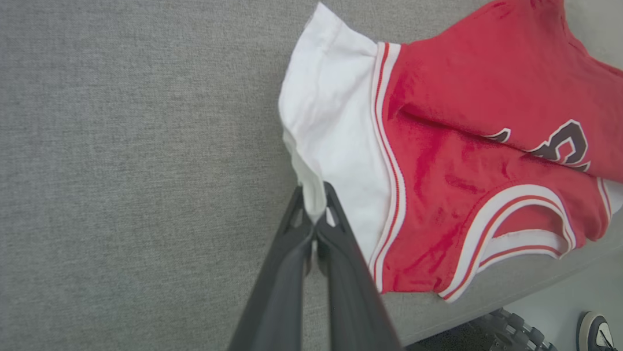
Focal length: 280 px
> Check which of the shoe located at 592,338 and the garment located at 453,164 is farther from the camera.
The shoe.
